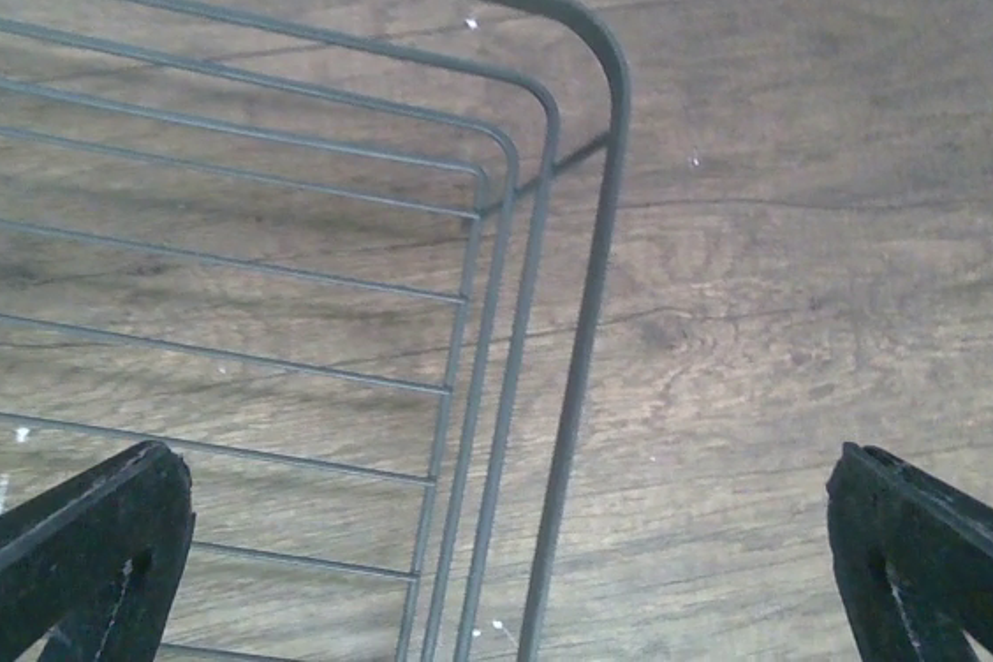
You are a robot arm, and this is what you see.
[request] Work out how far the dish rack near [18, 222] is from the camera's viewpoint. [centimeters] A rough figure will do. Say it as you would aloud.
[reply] twenty-four centimetres
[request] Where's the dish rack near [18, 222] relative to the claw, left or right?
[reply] left
